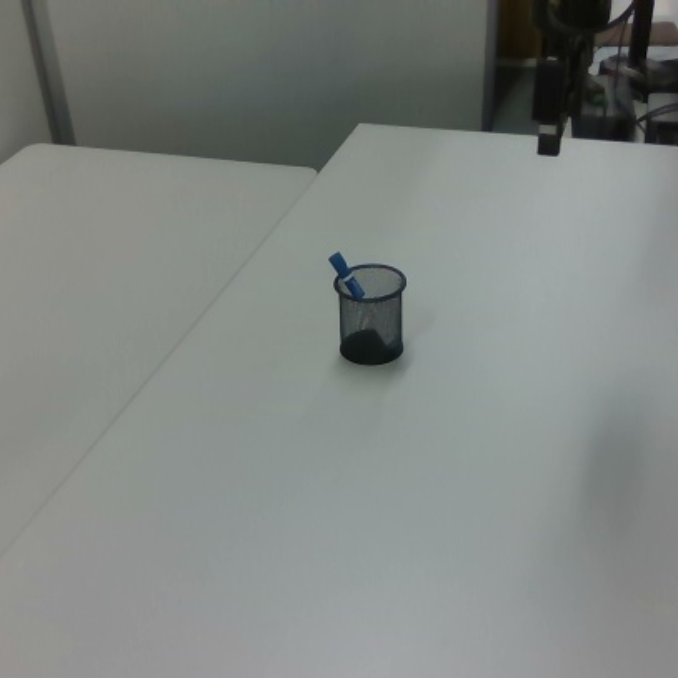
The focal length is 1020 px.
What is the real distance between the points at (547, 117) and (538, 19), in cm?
9.0
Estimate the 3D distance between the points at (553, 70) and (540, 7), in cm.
6.2
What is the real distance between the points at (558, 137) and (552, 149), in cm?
1.2
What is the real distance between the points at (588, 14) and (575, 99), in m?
0.14
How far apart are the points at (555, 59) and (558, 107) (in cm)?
4.3
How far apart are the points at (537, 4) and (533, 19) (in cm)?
1.5
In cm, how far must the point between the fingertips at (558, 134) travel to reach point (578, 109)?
4.5
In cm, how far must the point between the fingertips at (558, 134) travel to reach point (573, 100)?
4.7
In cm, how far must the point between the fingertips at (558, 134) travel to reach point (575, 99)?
4.8
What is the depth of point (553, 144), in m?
0.99
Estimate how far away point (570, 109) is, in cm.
106.5
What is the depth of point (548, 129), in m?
0.98
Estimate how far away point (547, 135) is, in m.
0.99
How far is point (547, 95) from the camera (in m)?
0.95
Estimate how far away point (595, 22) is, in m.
0.93
